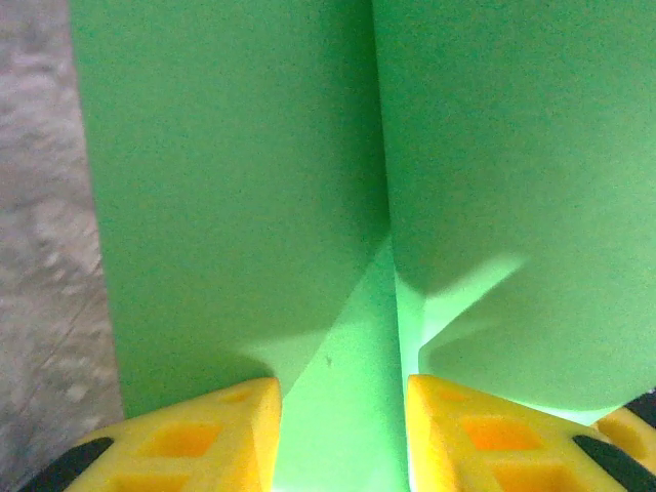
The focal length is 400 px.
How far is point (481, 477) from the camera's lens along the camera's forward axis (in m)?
0.053

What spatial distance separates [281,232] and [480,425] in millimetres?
50

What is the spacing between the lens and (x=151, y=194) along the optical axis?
6.1 centimetres

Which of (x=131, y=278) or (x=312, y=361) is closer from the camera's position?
(x=131, y=278)

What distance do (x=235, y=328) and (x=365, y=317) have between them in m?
0.032

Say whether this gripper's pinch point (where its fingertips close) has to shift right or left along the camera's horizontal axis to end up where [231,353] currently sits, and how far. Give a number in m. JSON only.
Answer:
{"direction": "left", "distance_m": 0.021}

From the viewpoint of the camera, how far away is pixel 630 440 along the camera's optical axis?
0.111 meters

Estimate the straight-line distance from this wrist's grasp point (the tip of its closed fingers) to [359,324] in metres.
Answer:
0.017

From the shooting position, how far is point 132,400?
6.9cm

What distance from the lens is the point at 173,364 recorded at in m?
0.072

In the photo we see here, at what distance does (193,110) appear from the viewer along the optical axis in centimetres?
6.1

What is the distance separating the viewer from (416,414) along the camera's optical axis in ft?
0.264

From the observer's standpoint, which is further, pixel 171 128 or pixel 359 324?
pixel 359 324

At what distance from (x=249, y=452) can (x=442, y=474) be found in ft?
0.105

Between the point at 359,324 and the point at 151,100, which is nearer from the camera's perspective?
the point at 151,100

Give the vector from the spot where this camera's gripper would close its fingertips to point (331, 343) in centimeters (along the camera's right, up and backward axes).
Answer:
(-0.2, 1.2, -0.1)

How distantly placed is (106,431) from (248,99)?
5.9cm

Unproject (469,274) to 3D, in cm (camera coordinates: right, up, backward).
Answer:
(2.8, -0.6, -8.1)

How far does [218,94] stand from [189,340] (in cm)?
4.3

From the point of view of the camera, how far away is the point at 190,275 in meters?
0.069

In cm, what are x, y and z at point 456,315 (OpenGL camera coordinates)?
(2.7, -1.5, -8.7)

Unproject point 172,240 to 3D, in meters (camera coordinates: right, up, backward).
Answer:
(-0.026, 0.001, -0.065)

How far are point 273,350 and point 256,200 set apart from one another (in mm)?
33

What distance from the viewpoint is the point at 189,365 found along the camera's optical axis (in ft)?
0.244
